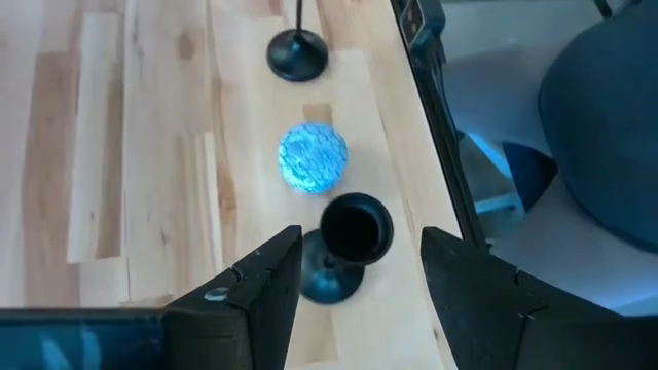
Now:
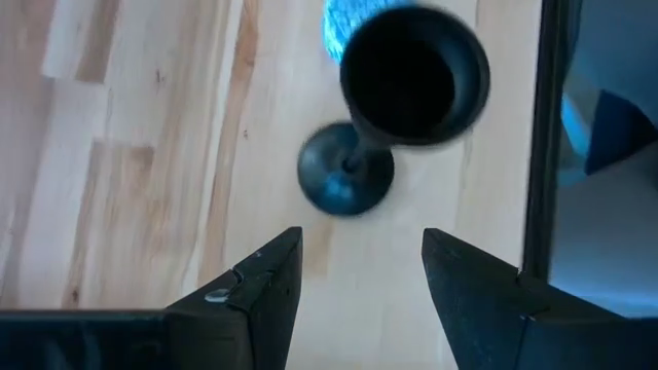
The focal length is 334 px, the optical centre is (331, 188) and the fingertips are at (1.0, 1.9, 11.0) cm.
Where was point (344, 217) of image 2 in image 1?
[337, 302]
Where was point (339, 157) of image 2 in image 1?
[321, 258]
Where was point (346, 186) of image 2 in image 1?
[332, 279]
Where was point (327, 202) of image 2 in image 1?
[321, 294]
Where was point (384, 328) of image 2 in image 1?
out of view
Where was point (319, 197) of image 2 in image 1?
[313, 292]
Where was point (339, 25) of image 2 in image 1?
[294, 167]
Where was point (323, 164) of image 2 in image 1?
[310, 266]
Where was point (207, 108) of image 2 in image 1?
[207, 252]
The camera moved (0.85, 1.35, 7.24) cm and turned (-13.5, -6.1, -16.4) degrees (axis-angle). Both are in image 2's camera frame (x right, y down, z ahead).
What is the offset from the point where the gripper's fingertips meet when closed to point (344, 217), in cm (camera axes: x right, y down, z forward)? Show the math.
In image 1: (337, 302)
Lens distortion: small
With the camera's turn undone = (337, 302) rotated by (13.5, 6.1, 16.4) degrees = (351, 223)
Shift in x = 351 − 344 = 7 px, too small to triangulate
Estimated depth ≈ 23.9 cm
Right of the camera = (x − centre x) × depth / focal length = (344 − 331) × 23.9 / 334 = 0.9 cm
Down from the camera = (y − centre y) × depth / focal length = (217 − 188) × 23.9 / 334 = 2.1 cm
Offset = (right, down, depth) − fingertips = (0.9, 2.1, 23.9) − (1.0, 1.9, 11.0) = (-0.1, 0.2, 12.9) cm
Would closing now pinch that exact spot? no
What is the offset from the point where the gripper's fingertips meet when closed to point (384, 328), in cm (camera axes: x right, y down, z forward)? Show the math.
In image 1: out of view, so can't triangulate
Estimated depth ≈ 23.7 cm
Right of the camera = (x − centre x) × depth / focal length = (384 − 331) × 23.7 / 334 = 3.8 cm
Down from the camera = (y − centre y) × depth / focal length = (328 − 188) × 23.7 / 334 = 9.9 cm
Offset = (right, down, depth) − fingertips = (3.8, 9.9, 23.7) − (1.0, 1.9, 11.0) = (2.8, 8.0, 12.7) cm
Would closing now pinch that exact spot? no
